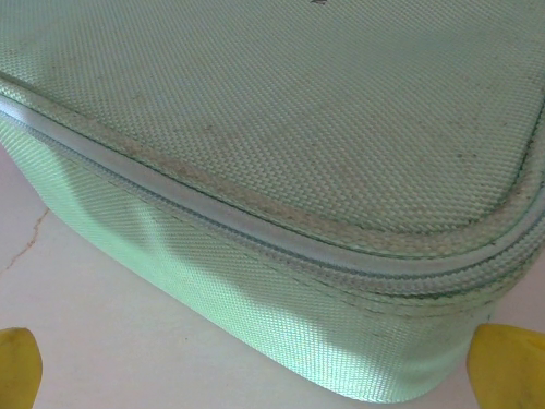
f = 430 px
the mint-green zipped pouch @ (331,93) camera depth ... 116 mm.
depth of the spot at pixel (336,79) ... 121 mm.
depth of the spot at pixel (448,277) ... 85 mm.
